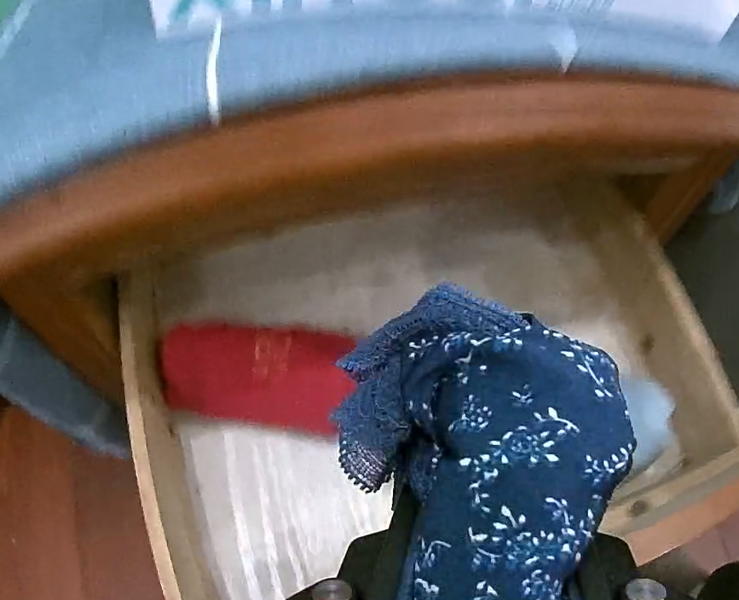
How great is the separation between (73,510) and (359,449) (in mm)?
605

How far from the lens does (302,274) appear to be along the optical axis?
396mm

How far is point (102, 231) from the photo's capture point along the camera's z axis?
15.5 cm

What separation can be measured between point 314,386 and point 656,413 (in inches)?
8.82

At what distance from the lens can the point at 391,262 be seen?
403mm

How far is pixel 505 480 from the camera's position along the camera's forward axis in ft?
0.28

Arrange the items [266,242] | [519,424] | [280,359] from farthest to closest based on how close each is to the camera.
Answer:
[266,242], [280,359], [519,424]

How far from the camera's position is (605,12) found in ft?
0.64

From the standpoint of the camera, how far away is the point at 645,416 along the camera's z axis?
0.997 ft

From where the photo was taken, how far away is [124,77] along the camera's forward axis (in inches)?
6.52

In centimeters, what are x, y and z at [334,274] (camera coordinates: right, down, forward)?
(-2.7, -1.9, 39.6)

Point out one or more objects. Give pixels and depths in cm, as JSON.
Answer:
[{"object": "open wooden drawer", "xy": [140, 428], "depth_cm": 27.7}]

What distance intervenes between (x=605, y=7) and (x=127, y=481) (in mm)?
649

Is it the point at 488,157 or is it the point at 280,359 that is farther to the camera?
the point at 280,359

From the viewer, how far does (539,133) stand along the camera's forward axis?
0.17 m

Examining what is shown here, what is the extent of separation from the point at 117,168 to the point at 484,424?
0.423ft

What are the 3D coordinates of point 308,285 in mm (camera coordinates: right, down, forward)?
(-46, -11, 391)

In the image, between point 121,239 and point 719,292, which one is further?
point 719,292
